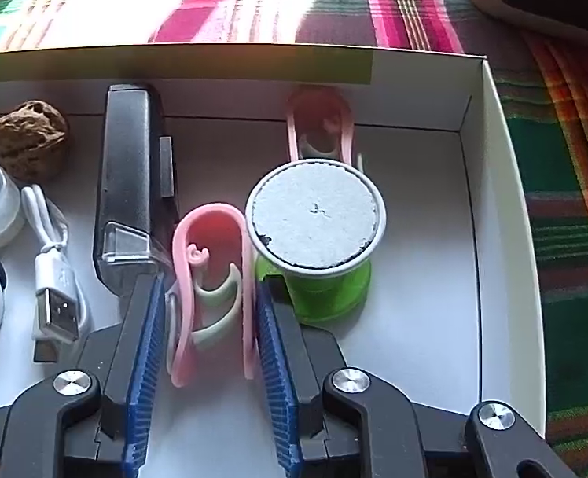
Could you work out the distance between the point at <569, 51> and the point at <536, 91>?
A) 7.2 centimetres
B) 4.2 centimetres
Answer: B
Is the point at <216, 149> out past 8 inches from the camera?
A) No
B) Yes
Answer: A
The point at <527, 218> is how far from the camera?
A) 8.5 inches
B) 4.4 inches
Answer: B
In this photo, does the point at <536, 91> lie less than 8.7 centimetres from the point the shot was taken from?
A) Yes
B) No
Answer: B
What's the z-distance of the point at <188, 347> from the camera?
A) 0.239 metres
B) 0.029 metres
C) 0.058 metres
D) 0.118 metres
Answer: D
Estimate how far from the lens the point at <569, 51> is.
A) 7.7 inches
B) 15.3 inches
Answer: A
